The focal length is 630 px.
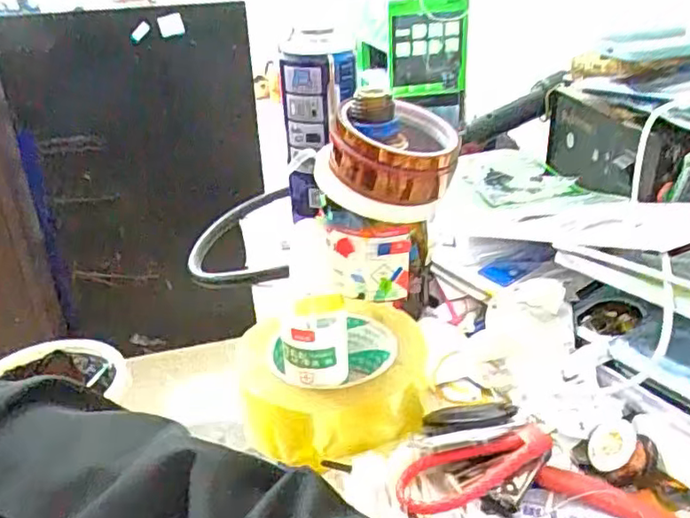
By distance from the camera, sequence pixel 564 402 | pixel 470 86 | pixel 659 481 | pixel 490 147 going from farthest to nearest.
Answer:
pixel 470 86 → pixel 490 147 → pixel 564 402 → pixel 659 481

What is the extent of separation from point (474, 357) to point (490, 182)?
26.9 cm

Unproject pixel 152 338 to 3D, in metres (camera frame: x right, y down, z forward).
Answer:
(-0.196, 0.081, 0.637)

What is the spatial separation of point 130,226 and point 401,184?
263mm

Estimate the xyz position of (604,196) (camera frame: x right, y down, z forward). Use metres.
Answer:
(0.230, -0.056, 0.556)

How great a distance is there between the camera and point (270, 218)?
0.722 meters

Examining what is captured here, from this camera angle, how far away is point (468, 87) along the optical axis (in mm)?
2183

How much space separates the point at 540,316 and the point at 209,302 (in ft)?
1.040

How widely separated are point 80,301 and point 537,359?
43.4cm

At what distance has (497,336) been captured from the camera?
1.472ft

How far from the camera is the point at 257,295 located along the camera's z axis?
592mm

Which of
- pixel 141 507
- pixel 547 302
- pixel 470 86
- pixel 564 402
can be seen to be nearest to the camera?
pixel 141 507

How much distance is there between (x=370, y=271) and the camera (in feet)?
1.513

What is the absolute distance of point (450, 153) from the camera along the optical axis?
0.430m

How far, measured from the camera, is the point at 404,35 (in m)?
2.164

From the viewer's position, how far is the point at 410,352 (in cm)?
38.8

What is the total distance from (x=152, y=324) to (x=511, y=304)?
36.2cm

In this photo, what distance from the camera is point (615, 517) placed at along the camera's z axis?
31.9cm

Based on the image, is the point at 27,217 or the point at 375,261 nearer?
the point at 375,261

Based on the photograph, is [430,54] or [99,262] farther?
[430,54]

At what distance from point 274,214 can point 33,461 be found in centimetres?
49.6

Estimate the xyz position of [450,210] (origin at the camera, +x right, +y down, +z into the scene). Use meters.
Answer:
(0.092, -0.043, 0.551)

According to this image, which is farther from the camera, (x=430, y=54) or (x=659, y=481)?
(x=430, y=54)
